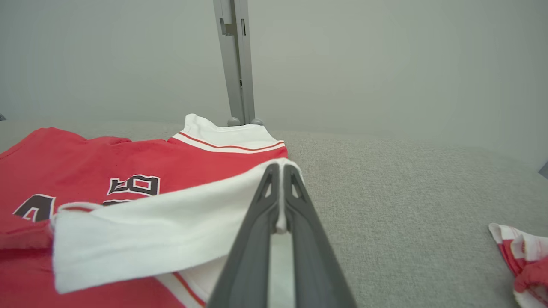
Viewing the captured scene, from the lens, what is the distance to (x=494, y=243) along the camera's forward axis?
176 mm

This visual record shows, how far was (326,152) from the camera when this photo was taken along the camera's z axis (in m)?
0.293

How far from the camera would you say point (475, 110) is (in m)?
0.520

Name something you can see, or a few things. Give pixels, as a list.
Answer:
- black lettering (133, 185)

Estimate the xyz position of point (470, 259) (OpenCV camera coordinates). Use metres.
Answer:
(0.160, 0.087, 0.165)

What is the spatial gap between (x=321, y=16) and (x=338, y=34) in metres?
0.054

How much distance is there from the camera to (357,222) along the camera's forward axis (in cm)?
19.5

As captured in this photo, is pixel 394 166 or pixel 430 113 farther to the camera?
pixel 430 113

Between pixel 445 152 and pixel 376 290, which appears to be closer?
pixel 376 290

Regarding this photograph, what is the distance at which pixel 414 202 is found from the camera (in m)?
0.214

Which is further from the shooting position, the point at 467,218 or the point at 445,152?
the point at 445,152

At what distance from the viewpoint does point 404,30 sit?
0.449 m

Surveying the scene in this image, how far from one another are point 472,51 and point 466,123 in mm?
186

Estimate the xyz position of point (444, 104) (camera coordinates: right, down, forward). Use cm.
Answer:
(43.2, -12.2, 52.4)

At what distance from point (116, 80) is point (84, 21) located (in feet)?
0.523

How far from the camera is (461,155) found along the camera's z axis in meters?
0.289

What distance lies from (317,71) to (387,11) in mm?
185

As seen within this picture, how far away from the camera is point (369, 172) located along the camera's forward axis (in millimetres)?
254
